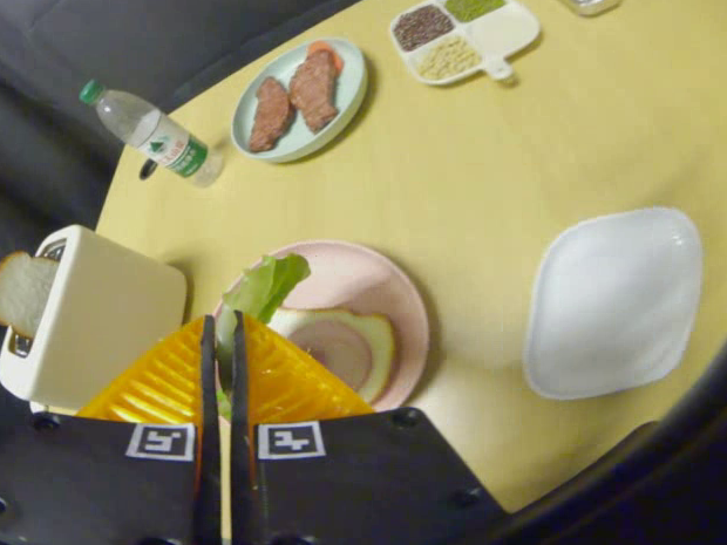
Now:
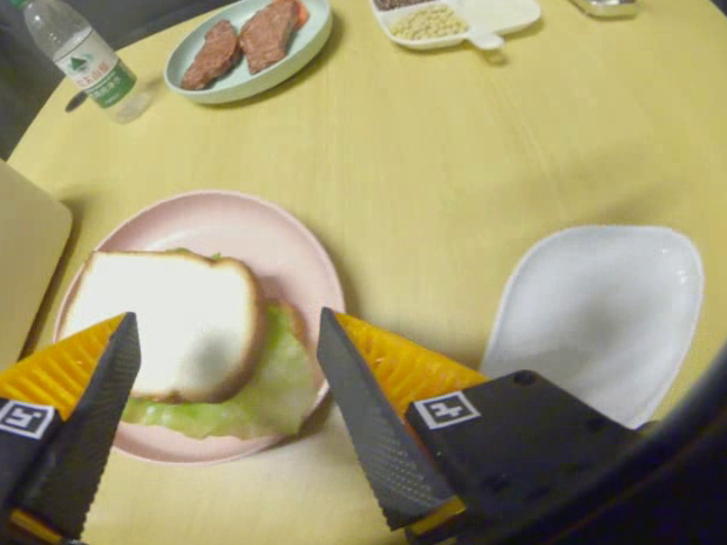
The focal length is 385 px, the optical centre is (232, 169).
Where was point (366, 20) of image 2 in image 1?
[394, 62]
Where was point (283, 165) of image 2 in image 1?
[358, 210]
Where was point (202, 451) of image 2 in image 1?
hidden
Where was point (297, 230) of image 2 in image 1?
[383, 263]
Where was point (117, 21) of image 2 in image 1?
[161, 83]
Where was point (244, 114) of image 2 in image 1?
[311, 167]
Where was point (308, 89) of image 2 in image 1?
[360, 137]
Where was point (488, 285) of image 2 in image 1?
[529, 281]
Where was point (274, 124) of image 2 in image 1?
[342, 174]
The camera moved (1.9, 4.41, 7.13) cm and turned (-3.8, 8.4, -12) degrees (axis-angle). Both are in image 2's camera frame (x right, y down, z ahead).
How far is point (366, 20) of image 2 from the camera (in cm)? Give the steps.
Match in image 1: (394, 62)
Lens distortion: too large to triangulate
Depth by eye ≈ 39.8 cm
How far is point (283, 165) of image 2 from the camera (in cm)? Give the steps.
Match in image 1: (358, 210)
Lens distortion: too large to triangulate
Depth by eye ≈ 30.7 cm
